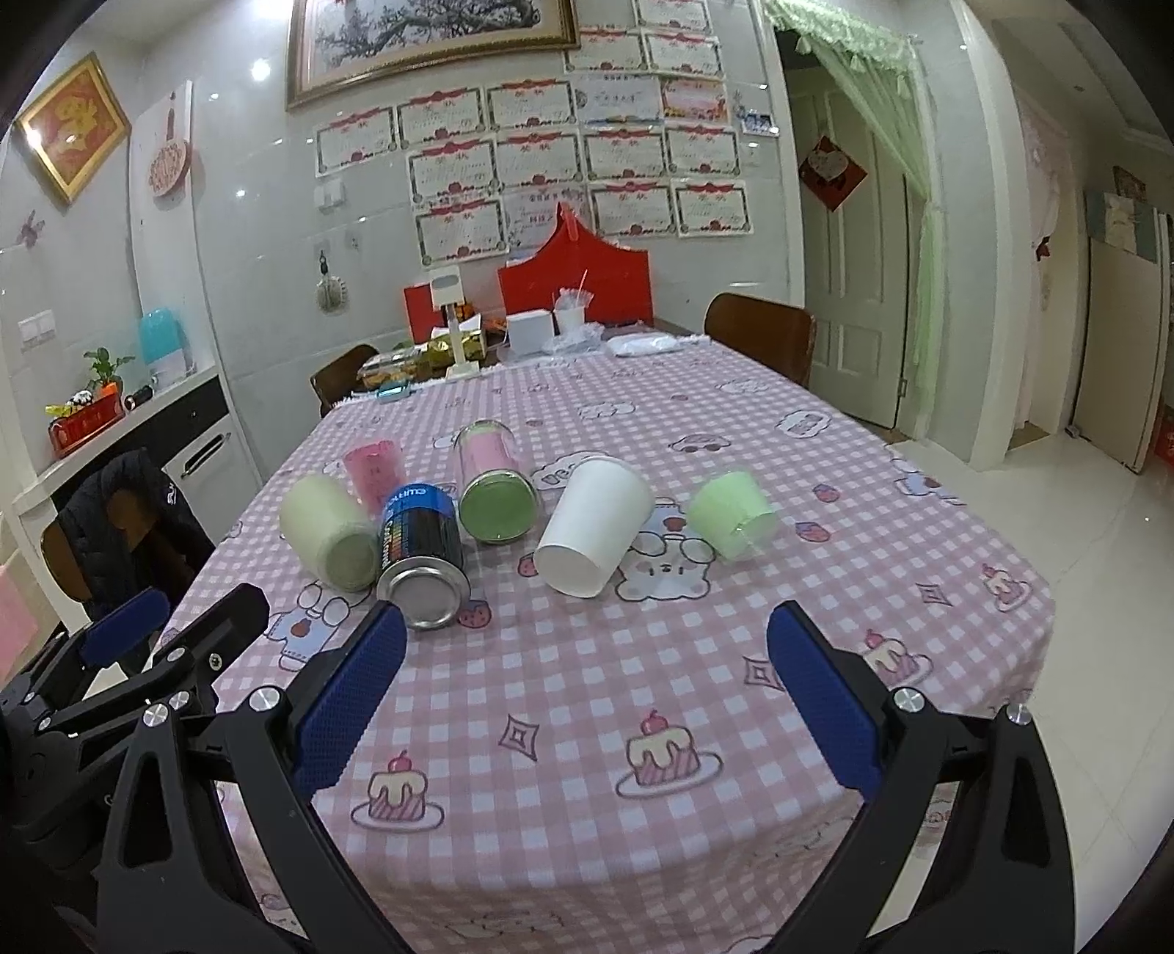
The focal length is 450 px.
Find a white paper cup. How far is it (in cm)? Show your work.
Position in the image: (595, 525)
Edge pixels: (554, 588), (627, 466)
Span in the image = sqrt((627 - 554)^2 + (588 - 466)^2) = 142 px
Real span: about 10.5 cm
Depth = focal length * real span / span in the image = 450 * 10.5 / 142 = 33.3 cm
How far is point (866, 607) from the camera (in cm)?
26.2
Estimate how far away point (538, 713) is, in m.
0.23
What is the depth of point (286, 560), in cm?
38.9
